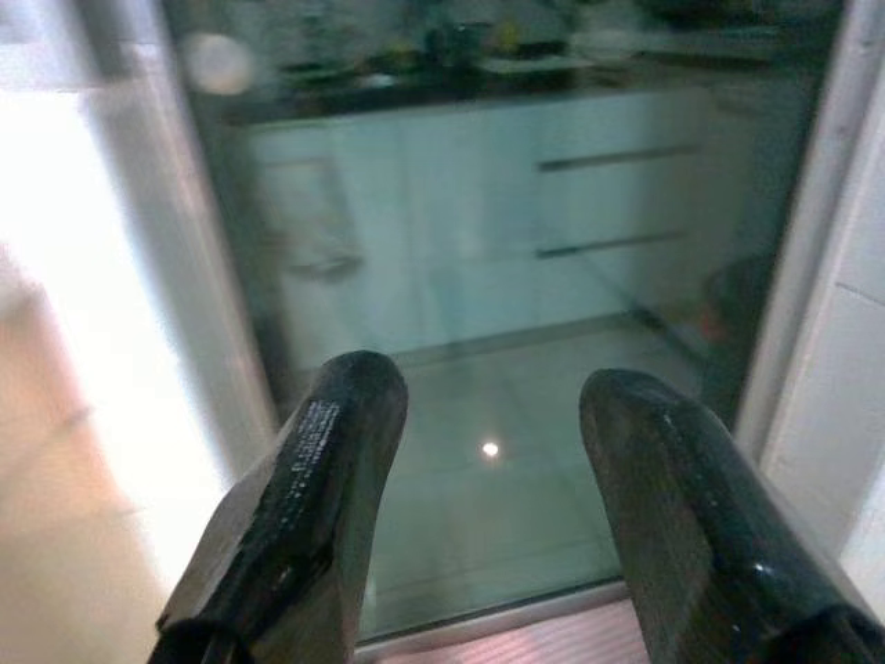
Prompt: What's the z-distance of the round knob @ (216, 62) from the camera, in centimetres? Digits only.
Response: 44.5

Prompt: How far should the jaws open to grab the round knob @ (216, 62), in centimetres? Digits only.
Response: 5.2

